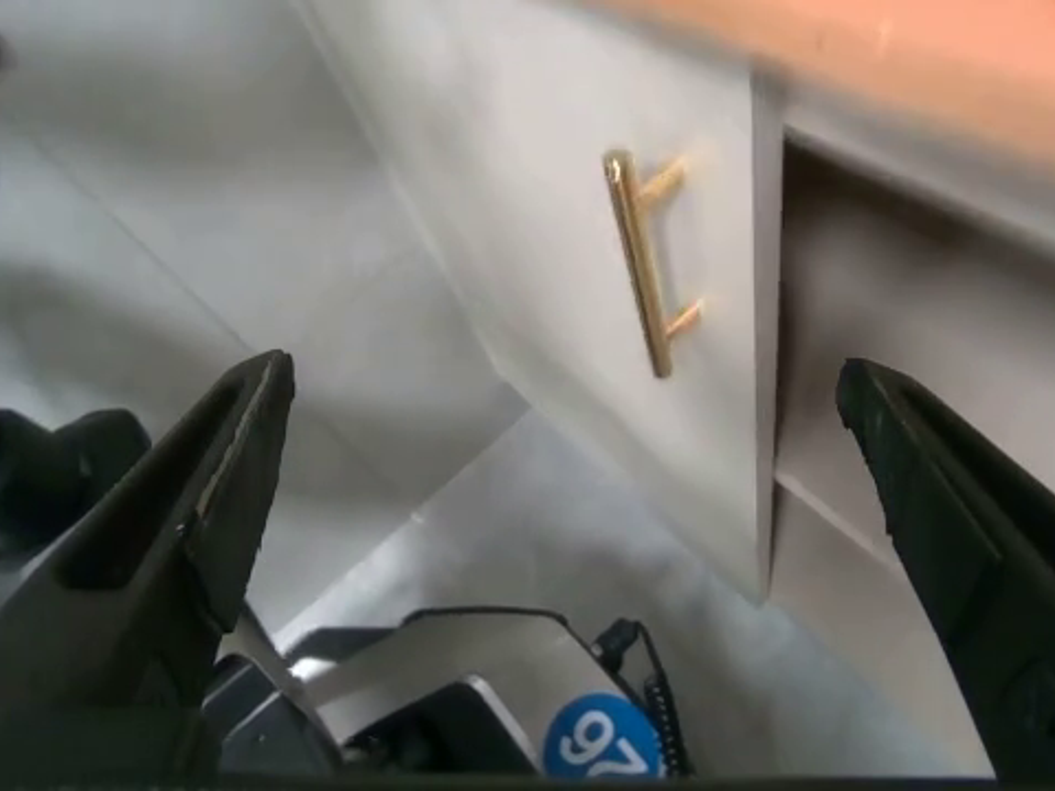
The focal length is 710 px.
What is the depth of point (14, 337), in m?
0.649
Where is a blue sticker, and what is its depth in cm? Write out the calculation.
Position in the image: (601, 737)
Opposite edges: (545, 737), (655, 734)
Span in pixels = √((655 - 545)² + (737 - 734)²) = 110 px
Real span ≈ 9.4 cm
Distance from the camera = focal length · real span / span in pixels = 710 · 9.4 / 110 = 60.7 cm
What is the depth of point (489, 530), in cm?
101.0
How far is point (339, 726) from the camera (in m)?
0.673
